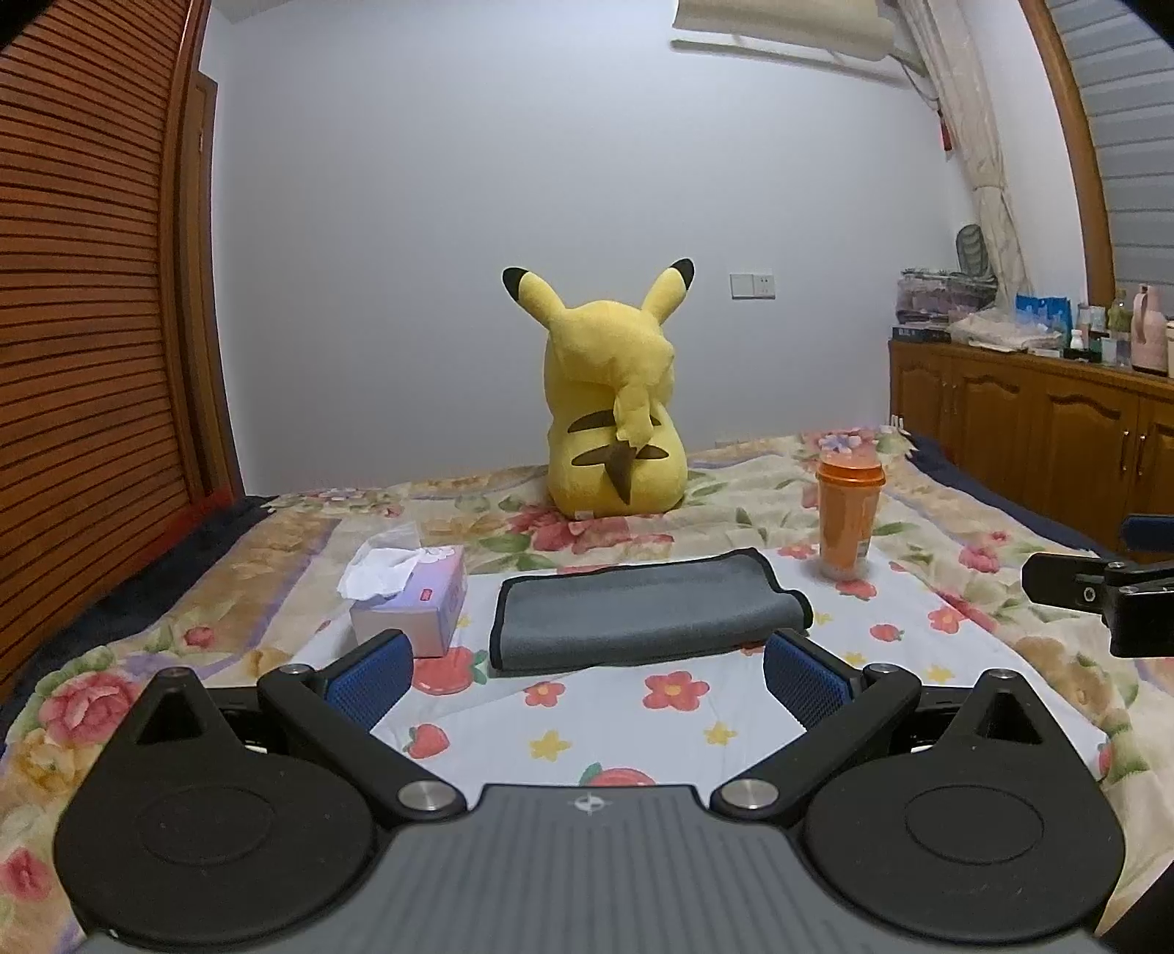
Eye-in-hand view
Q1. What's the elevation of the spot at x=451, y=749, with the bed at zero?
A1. About 0.0 cm

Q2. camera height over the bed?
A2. About 27.6 cm

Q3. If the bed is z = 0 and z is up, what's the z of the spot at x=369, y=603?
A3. About 6.1 cm

